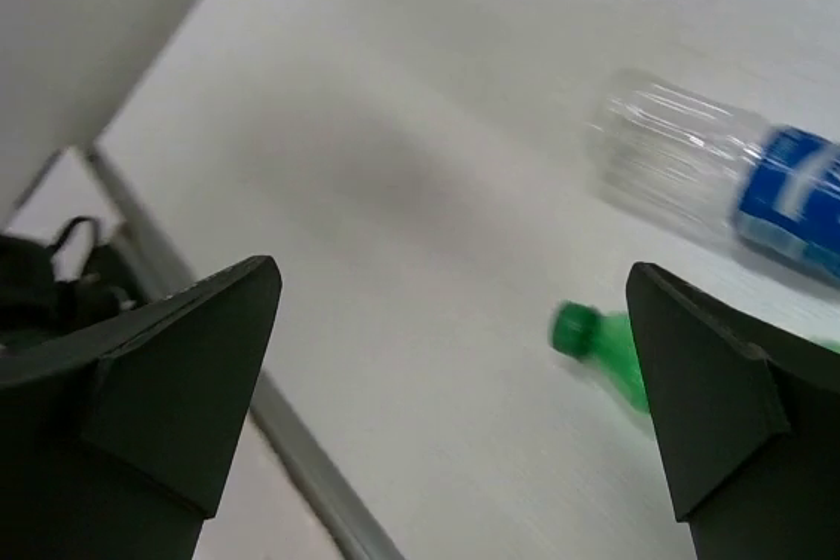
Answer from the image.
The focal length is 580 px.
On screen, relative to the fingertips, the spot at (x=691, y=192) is higher.
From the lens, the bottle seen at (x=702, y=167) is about 14.4 inches away.
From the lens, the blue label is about 10.8 inches away.
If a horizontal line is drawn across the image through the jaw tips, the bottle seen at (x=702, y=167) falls above it.
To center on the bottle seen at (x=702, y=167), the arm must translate right.
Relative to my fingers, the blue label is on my right.
